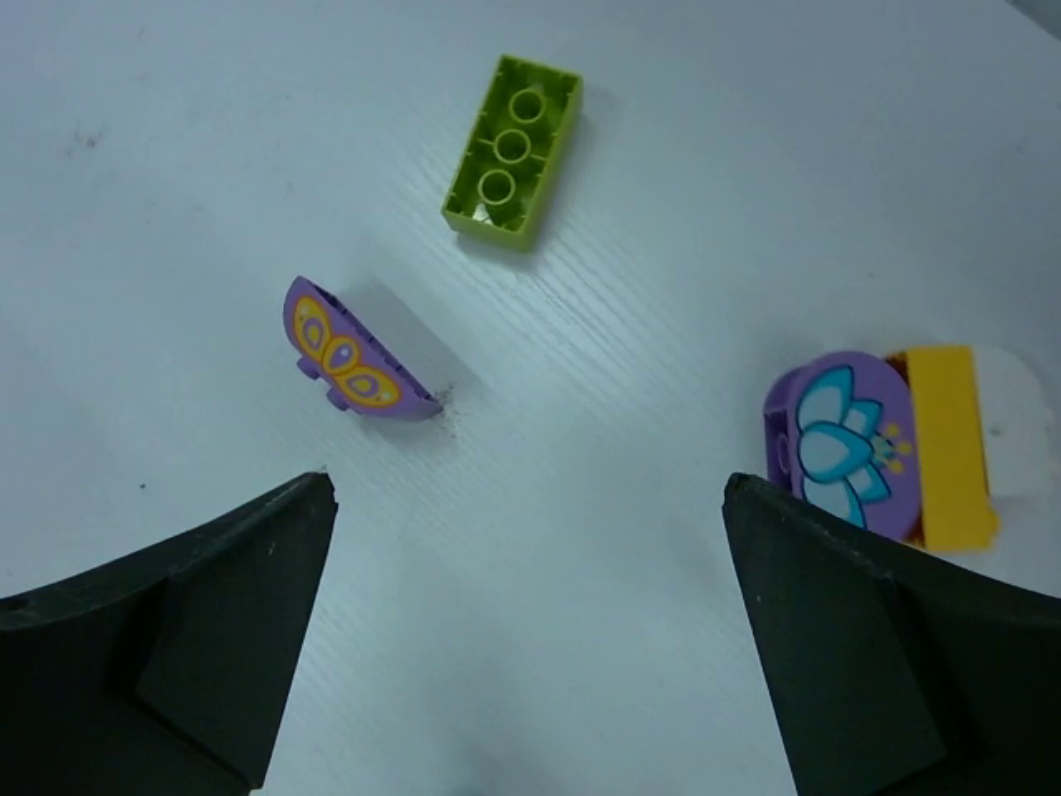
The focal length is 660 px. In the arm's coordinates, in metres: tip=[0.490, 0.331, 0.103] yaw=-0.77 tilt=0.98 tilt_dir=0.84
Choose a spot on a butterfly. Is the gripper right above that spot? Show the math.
Butterfly: pixel (352, 355)
Where the gripper would land: (548, 483)
Gap right in the image ≈ -0.064 m
Gap up in the image ≈ 0.043 m
Image right, in the arm's axes = (cos(yaw), sin(yaw)) = (cos(-0.77), sin(-0.77)) = (0.718, -0.696)
Image up, in the arm's axes = (-sin(yaw), cos(yaw)) = (0.696, 0.718)
Move = gap right * image right + gap up * image up = -0.064 * (0.718, -0.696) + 0.043 * (0.696, 0.718) = (-0.016, 0.075) m
Goal = tip + move = (0.490, 0.331) + (-0.016, 0.075) = (0.474, 0.406) m
Length of the move = sqrt((-0.016)^2 + 0.075^2) = 0.077 m
Lined up (within 0.02 m)? 0.077 >= 0.02, so no
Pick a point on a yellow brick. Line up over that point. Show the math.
Yellow brick: pixel (950, 448)
Where the gripper would land: (548, 483)
Gap right in the image ≈ 0.126 m
Gap up in the image ≈ 0.009 m
Image right, in the arm's axes = (cos(yaw), sin(yaw)) = (cos(-0.77), sin(-0.77)) = (0.718, -0.696)
Image up, in the arm's axes = (-sin(yaw), cos(yaw)) = (0.696, 0.718)
Move = gap right * image right + gap up * image up = 0.126 * (0.718, -0.696) + 0.009 * (0.696, 0.718) = (0.097, -0.081) m
Goal = tip + move = (0.490, 0.331) + (0.097, -0.081) = (0.587, 0.250) m
Length of the move = sqrt(0.097^2 + (-0.081)^2) = 0.126 m
Lined up before the move (within 0.02 m)? 0.126 >= 0.02, so no
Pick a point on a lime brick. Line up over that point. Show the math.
Lime brick: pixel (516, 148)
Where the gripper would land: (548, 483)
Gap right in the image ≈ -0.009 m
Gap up in the image ≈ 0.122 m
Image right, in the arm's axes = (cos(yaw), sin(yaw)) = (cos(-0.77), sin(-0.77)) = (0.718, -0.696)
Image up, in the arm's axes = (-sin(yaw), cos(yaw)) = (0.696, 0.718)
Move = gap right * image right + gap up * image up = -0.009 * (0.718, -0.696) + 0.122 * (0.696, 0.718) = (0.078, 0.094) m
Goal = tip + move = (0.490, 0.331) + (0.078, 0.094) = (0.568, 0.425) m
Length of the move = sqrt(0.078^2 + 0.094^2) = 0.122 m
Lined up before the move (within 0.02 m)? 0.122 >= 0.02, so no
